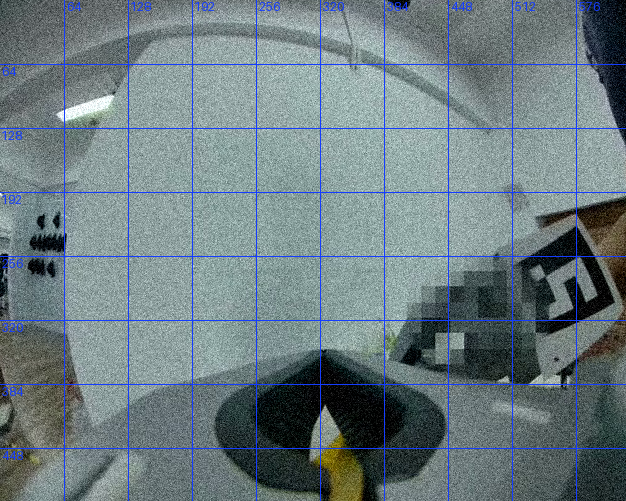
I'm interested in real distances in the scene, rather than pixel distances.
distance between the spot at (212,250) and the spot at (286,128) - 46 centimetres
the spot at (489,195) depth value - 89 centimetres
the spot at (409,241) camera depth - 66 centimetres
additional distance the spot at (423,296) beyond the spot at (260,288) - 13 centimetres
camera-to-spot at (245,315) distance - 49 centimetres
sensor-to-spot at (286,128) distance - 59 centimetres
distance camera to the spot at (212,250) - 49 centimetres
